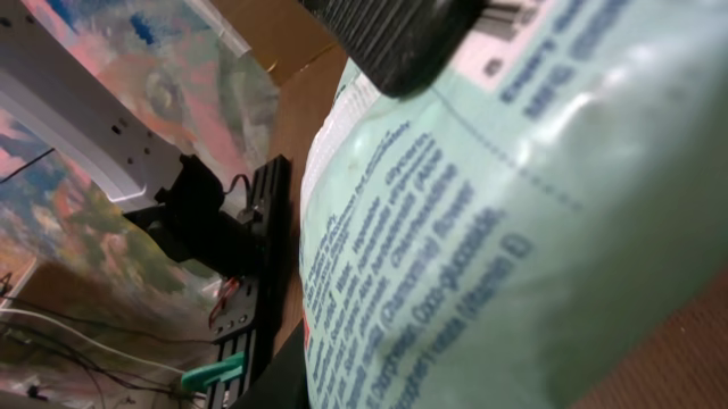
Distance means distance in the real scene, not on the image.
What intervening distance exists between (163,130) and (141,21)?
26.8 centimetres

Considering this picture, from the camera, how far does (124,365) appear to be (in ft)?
4.630

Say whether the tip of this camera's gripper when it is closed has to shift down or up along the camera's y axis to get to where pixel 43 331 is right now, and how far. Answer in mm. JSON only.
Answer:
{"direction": "down", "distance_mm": 397}

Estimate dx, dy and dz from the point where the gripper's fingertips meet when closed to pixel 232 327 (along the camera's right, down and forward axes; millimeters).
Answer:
(-134, 96, 291)

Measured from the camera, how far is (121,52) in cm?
83.8

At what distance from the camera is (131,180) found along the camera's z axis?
0.321 metres

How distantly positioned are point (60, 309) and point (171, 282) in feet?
1.190

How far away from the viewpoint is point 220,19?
803 millimetres

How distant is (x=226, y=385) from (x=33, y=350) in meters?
1.353

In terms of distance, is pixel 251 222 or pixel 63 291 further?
pixel 63 291

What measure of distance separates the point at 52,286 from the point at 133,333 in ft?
1.123

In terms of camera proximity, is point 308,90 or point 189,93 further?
point 189,93

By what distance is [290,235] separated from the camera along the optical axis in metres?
0.477

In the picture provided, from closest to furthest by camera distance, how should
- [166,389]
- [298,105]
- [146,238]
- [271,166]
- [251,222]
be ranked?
[251,222]
[271,166]
[298,105]
[146,238]
[166,389]

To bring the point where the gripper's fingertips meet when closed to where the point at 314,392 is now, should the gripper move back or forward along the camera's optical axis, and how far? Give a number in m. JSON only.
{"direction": "back", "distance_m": 0.033}

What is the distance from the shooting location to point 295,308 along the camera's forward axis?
39.2cm

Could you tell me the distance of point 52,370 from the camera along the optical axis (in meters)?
1.334

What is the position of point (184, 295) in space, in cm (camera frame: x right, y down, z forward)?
(-69.1, 36.6, 144.3)

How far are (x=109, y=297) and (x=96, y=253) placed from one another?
0.236 metres

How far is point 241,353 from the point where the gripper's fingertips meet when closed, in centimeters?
31.1

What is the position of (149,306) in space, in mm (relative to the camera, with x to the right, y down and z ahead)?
(-840, 412, 1459)

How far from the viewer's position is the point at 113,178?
1.041 feet

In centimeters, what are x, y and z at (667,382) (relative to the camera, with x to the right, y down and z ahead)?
(16.0, 9.4, 19.1)

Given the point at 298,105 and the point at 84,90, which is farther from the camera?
the point at 298,105

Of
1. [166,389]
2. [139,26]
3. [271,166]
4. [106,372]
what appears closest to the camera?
[271,166]

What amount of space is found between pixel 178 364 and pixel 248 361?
4.910 feet

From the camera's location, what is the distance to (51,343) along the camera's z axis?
4.064 ft
